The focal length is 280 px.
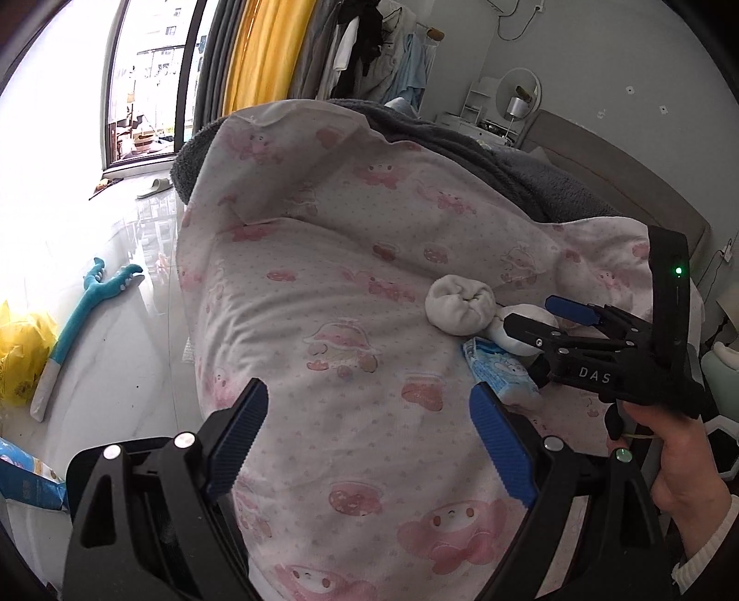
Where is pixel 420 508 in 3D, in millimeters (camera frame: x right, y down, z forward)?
(30, 112, 127)

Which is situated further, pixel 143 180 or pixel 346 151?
pixel 143 180

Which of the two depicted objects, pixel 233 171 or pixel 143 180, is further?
pixel 143 180

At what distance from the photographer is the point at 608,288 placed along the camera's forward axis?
29.6cm

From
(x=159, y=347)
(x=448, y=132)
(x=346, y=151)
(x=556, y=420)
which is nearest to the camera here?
(x=556, y=420)

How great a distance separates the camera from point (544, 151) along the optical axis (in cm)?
149.9

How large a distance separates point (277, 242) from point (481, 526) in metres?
0.320

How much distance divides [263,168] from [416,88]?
1913mm

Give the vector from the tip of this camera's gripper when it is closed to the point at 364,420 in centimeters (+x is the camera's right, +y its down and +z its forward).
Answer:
(-0.1, 3.5, 3.5)

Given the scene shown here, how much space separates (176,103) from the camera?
4.090ft

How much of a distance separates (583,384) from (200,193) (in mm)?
379

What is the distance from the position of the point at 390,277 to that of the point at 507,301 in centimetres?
15.3

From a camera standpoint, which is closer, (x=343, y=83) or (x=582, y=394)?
(x=582, y=394)

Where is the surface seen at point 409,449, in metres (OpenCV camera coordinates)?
(0.025, 0.085, 0.154)

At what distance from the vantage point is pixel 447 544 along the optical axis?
0.112 meters

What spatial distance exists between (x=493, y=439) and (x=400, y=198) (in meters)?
0.293

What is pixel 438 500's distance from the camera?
0.431ft

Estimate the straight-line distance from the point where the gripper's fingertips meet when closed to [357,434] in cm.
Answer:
4.9

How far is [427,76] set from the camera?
1507 mm

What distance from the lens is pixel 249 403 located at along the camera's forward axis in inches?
3.69

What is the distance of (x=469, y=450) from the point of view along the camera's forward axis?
0.524 feet

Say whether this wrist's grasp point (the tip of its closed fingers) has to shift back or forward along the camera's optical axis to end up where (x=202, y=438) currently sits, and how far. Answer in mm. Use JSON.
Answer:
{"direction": "back", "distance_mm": 59}

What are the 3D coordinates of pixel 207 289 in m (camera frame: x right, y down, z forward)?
(-0.180, -0.020, 0.284)

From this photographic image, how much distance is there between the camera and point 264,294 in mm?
238

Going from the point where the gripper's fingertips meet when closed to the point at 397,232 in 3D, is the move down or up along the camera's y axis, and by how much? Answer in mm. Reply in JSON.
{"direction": "up", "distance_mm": 119}

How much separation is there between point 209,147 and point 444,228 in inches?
11.54

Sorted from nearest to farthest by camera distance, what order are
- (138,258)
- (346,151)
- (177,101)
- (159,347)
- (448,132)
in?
(346,151)
(448,132)
(159,347)
(138,258)
(177,101)
